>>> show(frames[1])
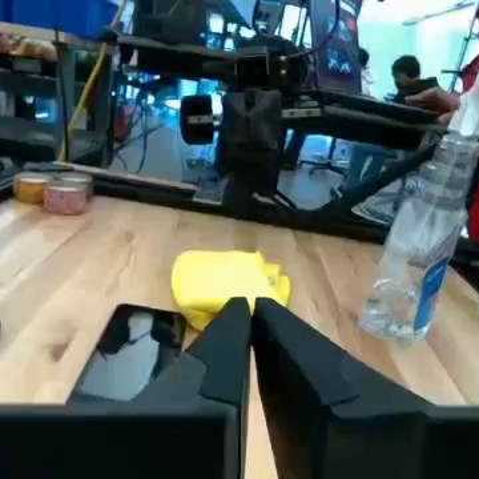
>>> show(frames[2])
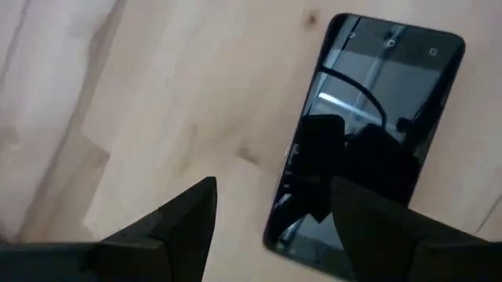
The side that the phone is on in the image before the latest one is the left.
